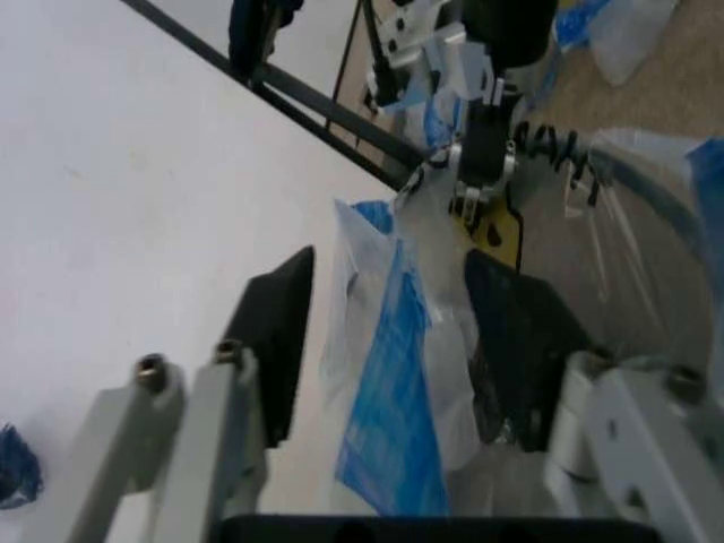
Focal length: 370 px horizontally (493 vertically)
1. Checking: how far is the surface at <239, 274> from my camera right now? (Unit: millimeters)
Around 547 millimeters
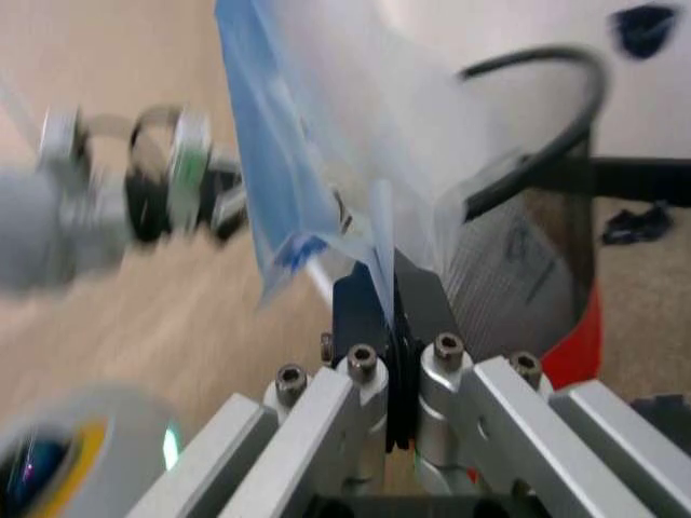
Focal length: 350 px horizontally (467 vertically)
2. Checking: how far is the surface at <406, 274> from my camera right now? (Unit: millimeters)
Around 123 millimeters
